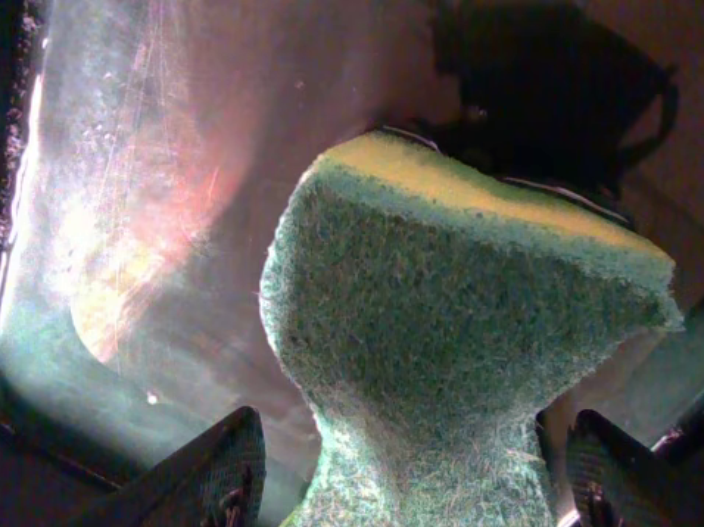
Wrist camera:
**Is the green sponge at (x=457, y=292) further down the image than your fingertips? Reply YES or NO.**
NO.

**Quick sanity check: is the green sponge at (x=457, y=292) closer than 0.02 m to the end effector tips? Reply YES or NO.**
NO.

